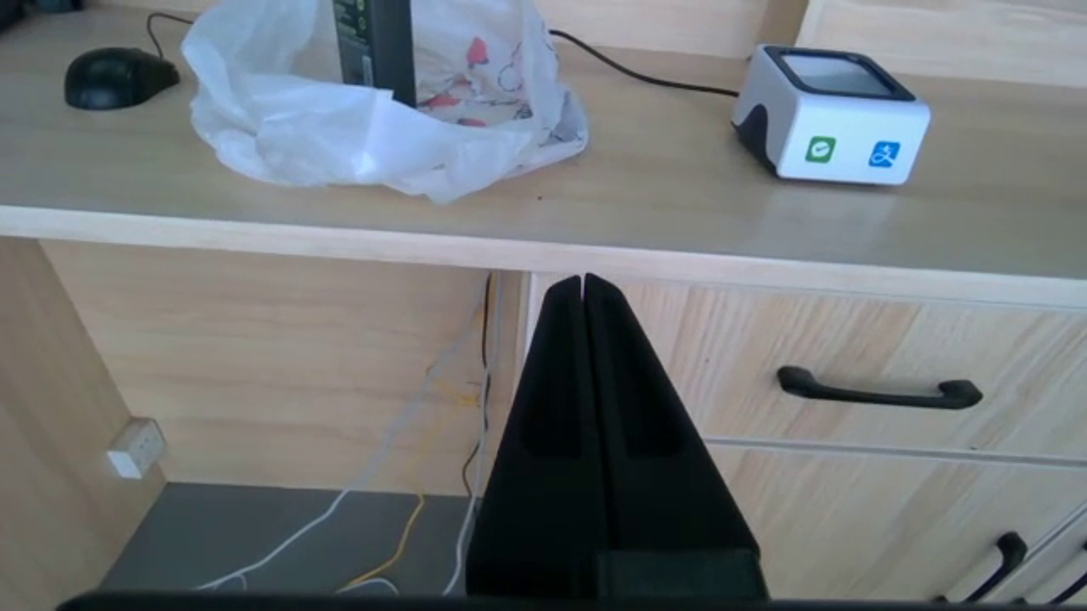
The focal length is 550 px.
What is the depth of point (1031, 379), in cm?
33.8
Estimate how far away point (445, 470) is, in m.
1.175
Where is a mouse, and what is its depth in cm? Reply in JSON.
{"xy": [119, 77], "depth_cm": 41.7}
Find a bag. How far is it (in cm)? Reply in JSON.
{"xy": [303, 129], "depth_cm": 25.4}
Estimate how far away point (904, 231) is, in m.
0.316
